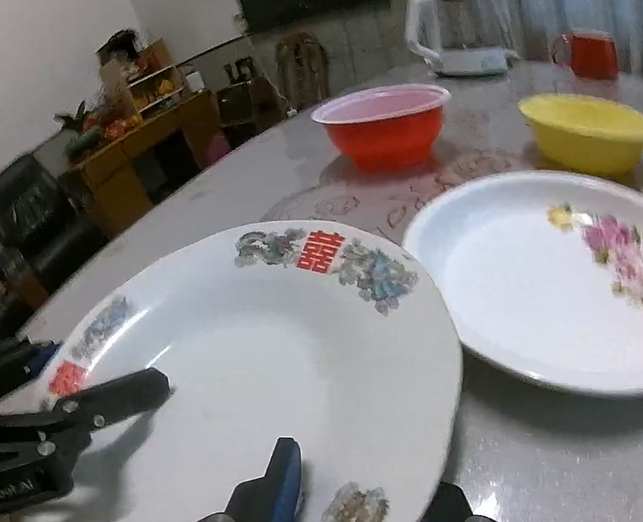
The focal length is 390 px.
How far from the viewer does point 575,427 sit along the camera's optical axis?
11.3 centimetres

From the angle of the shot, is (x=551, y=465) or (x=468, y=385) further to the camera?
(x=468, y=385)

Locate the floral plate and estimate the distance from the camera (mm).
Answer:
(536,296), 157 mm

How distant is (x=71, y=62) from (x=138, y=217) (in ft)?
4.920

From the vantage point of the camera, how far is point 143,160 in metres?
2.685

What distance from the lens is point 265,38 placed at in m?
2.246

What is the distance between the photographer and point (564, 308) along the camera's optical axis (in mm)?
149

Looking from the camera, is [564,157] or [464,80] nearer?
[564,157]

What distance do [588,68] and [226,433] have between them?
74.5 cm

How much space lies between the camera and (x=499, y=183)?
0.653ft

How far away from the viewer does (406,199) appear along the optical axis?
279 millimetres

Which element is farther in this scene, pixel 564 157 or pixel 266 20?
pixel 266 20

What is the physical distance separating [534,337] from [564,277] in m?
0.045

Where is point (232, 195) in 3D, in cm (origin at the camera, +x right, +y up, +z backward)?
(-8.9, 6.8, -38.9)

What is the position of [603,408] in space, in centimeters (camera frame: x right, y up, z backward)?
(10.8, -5.1, -11.4)

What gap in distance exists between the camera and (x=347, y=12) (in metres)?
1.882

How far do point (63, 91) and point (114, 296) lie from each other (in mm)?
3197

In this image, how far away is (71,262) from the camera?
2.115 metres
